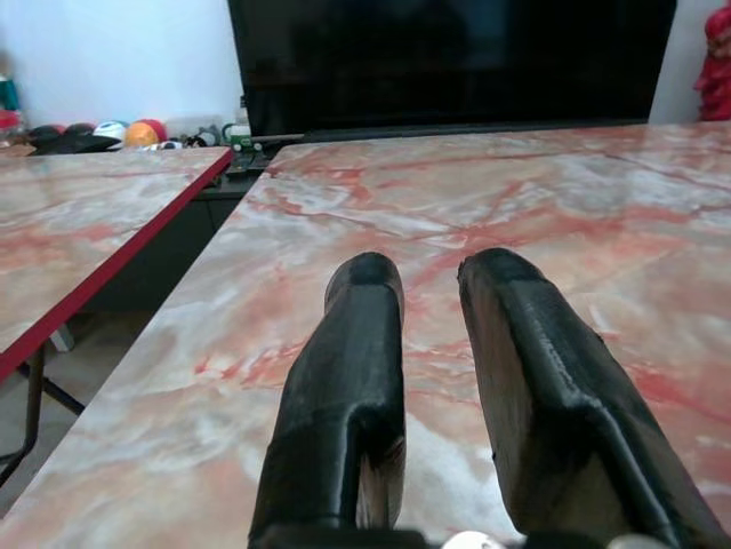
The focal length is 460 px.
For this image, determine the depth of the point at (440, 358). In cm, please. 30 cm
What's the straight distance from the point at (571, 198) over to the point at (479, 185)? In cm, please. 11 cm
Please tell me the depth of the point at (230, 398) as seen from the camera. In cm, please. 29 cm
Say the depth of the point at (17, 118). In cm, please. 130 cm
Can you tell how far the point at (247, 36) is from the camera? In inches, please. 45 in
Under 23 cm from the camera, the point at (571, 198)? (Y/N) N
